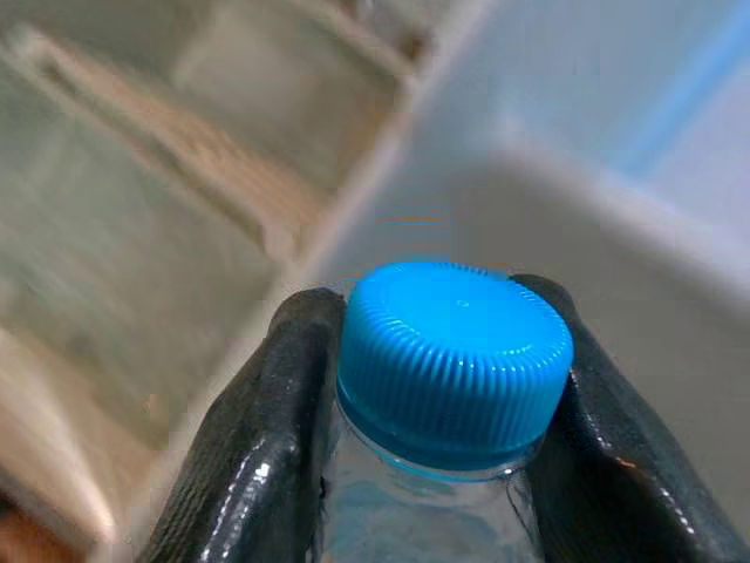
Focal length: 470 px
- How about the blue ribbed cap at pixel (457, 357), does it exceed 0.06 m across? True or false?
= false
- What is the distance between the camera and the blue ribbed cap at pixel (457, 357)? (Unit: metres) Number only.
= 0.056
